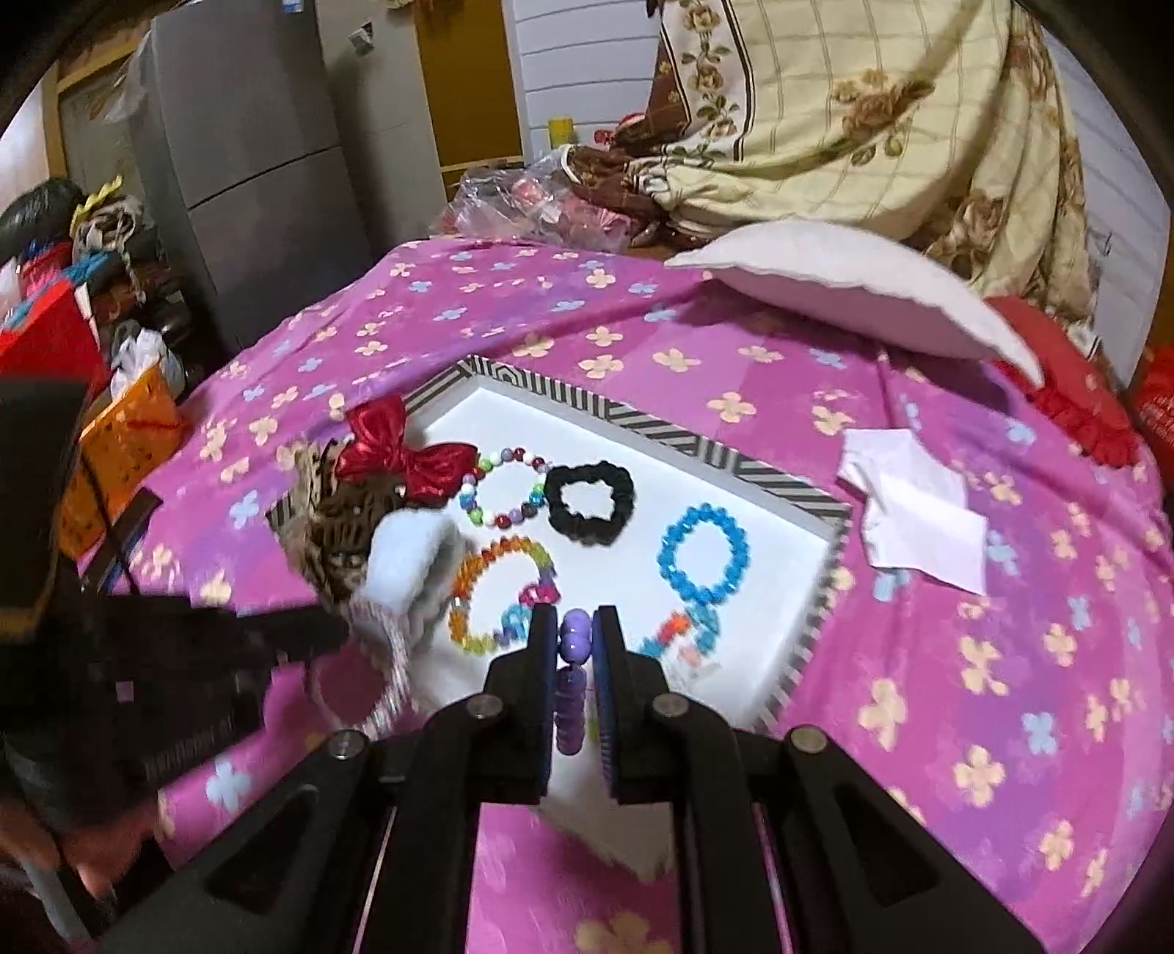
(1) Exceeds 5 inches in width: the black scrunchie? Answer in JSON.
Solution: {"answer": false}
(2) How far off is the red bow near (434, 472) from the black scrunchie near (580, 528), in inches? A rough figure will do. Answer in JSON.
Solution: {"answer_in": 5}
